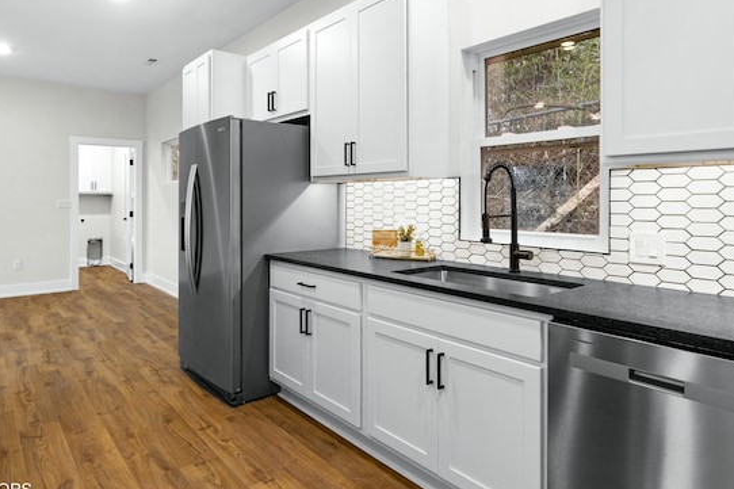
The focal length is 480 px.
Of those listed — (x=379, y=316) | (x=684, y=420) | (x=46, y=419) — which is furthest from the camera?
(x=46, y=419)

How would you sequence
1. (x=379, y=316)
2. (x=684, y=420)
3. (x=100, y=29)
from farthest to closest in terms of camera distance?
(x=100, y=29) → (x=379, y=316) → (x=684, y=420)

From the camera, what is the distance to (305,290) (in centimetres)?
268

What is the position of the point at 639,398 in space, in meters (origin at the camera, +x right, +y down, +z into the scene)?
(0.74, 0.42, 1.37)

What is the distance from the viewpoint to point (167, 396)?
10.0ft

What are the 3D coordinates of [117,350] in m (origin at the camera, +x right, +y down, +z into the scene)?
(-2.08, 0.88, 3.94)

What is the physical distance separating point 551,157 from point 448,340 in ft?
3.54

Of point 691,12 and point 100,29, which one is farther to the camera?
point 100,29

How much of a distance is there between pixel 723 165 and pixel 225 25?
3.98m

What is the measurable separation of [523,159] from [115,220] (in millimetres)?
8086

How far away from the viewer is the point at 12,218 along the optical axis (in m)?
5.94

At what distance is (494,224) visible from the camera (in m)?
2.61

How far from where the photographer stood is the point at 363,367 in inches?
91.8

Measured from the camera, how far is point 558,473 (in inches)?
62.3

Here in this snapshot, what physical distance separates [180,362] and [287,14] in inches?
115

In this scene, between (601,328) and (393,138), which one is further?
(393,138)

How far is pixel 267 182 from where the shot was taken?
2921mm

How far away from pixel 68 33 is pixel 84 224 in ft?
16.7

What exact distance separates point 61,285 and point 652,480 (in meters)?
6.98

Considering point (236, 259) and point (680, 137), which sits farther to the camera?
point (236, 259)

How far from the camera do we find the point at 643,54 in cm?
159

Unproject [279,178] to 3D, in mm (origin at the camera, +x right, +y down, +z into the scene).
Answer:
(-550, -417, 2982)

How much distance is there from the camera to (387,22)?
2477 millimetres
